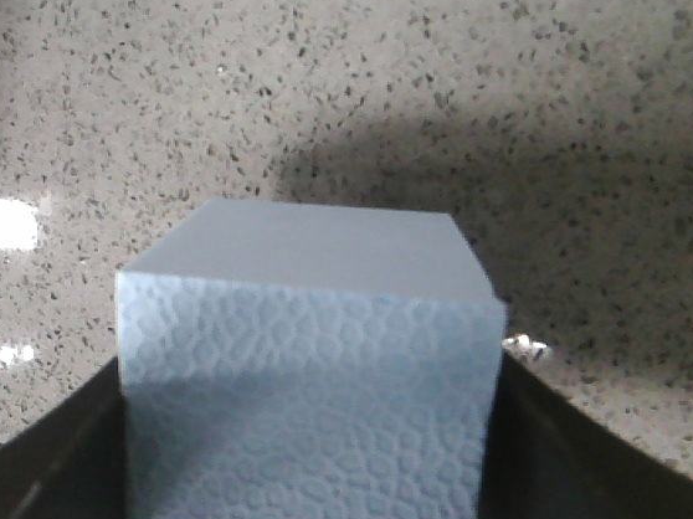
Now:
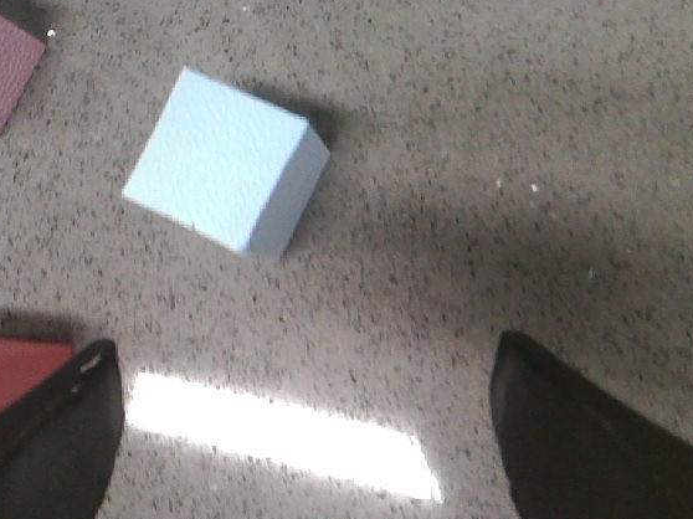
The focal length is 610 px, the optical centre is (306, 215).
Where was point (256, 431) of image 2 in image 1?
out of view
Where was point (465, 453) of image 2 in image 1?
out of view
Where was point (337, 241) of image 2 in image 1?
hidden
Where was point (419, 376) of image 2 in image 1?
out of view
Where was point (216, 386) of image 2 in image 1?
out of view
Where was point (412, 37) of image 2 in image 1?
out of view
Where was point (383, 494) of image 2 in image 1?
out of view
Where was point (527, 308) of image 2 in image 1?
out of view
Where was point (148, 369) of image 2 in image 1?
out of view
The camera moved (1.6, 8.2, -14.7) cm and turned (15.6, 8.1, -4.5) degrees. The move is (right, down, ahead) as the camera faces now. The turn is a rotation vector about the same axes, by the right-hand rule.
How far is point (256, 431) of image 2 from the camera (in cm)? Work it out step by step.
Match in image 1: out of view, so can't triangulate
Estimated depth ≈ 28.9 cm
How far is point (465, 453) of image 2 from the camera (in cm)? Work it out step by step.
Match in image 1: out of view, so can't triangulate
Estimated depth ≈ 27.2 cm
